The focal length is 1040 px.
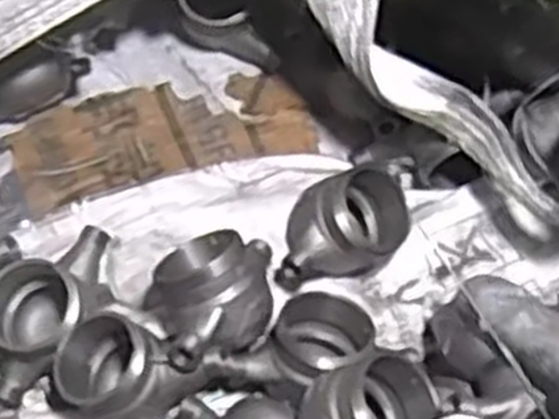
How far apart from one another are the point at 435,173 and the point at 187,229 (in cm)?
23.6

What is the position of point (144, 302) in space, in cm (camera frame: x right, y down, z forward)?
(-11.9, 8.2, 90.5)

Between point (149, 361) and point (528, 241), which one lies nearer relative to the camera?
point (149, 361)

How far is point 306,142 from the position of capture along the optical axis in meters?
0.994

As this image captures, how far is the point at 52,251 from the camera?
90.2 cm

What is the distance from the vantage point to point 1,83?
963 millimetres

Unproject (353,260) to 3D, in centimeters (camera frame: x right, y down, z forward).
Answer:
(6.2, 4.3, 88.1)

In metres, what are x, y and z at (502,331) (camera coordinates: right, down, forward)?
(0.066, 0.036, 0.312)

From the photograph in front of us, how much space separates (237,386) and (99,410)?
11.1cm

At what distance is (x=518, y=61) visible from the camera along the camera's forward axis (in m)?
0.902

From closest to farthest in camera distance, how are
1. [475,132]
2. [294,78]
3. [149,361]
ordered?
[149,361] < [475,132] < [294,78]

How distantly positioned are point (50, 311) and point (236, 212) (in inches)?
7.41

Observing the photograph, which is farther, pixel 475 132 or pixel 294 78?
pixel 294 78

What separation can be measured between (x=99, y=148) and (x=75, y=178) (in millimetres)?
38

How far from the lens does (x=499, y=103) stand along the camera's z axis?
0.947 m

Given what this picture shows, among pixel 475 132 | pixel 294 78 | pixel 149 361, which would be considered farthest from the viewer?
pixel 294 78

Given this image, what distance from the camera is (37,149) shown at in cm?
99.0

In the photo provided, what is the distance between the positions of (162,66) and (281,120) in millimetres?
139

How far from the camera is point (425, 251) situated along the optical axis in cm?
93.2

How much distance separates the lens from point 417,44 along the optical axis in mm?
999

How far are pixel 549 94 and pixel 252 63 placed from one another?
289 millimetres

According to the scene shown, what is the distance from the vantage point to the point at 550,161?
0.944 meters
